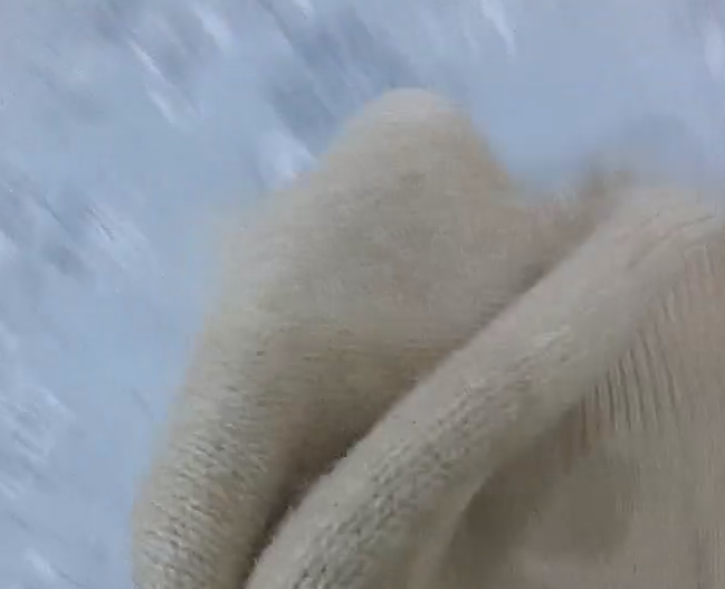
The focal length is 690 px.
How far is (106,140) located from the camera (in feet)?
1.56

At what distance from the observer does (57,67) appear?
57.0cm

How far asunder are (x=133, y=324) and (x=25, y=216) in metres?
0.19

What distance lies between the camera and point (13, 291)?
46.1 cm

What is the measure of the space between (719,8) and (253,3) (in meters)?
0.31

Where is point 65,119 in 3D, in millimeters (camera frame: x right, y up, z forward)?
(-236, 152, 523)

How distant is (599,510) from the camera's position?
20.5cm

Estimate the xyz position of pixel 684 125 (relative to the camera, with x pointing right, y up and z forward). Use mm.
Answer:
(142, 77, 274)

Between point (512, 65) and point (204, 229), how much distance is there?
0.19 metres

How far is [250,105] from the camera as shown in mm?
411

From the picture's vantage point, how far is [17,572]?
0.35 metres

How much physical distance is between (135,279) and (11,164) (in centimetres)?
24.4

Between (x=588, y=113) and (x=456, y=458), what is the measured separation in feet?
0.81

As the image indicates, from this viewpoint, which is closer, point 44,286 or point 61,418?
point 61,418

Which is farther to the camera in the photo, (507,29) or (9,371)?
(9,371)

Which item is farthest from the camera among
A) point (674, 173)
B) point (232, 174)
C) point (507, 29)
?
point (232, 174)

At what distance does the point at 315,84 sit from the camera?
1.285 feet

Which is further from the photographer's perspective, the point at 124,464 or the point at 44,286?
the point at 44,286

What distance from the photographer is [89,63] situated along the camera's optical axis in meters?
0.54

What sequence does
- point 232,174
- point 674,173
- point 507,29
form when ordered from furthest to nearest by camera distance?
point 232,174 → point 507,29 → point 674,173

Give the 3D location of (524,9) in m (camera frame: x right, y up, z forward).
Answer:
(0.090, 0.151, 0.340)

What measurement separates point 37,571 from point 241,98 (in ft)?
1.03

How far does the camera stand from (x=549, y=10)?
33.3 centimetres
